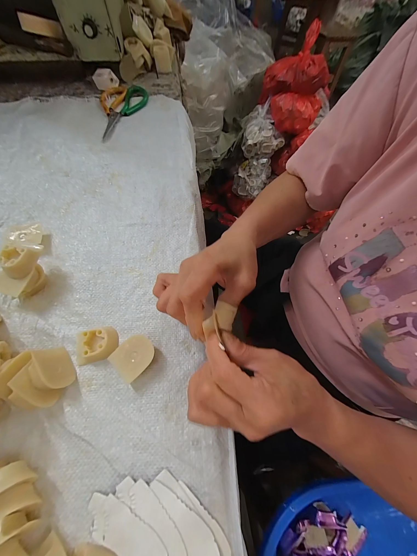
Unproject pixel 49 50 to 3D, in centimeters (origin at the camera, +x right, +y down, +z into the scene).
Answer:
(-33.7, -48.3, 44.0)

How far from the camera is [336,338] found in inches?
9.74

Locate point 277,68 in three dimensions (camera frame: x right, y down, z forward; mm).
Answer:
(313, -945, 936)

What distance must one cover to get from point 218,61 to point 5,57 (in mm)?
733

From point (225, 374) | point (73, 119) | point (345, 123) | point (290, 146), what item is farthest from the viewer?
point (290, 146)

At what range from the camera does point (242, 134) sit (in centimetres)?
106.5

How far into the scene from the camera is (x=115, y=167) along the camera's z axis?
1.227 feet

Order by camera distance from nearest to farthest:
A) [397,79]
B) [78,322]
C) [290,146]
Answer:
[397,79] → [78,322] → [290,146]

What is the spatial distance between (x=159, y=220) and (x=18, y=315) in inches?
8.80

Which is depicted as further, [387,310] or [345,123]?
[345,123]

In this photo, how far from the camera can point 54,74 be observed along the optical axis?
0.485 m

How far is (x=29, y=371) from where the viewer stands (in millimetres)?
211

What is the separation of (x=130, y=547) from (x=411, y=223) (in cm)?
36.1

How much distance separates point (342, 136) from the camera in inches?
8.56

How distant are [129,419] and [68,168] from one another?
16.50 inches

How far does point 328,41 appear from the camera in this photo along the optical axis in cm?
131.9

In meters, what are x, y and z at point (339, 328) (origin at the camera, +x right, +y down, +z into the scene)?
(0.153, 0.059, 0.242)

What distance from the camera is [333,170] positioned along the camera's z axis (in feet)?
0.760

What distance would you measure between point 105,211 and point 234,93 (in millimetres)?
1058

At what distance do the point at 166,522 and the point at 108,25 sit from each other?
30.54 inches

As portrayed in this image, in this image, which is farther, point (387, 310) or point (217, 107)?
point (217, 107)

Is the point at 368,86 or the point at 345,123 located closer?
the point at 368,86

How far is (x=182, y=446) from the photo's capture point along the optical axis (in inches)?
8.20
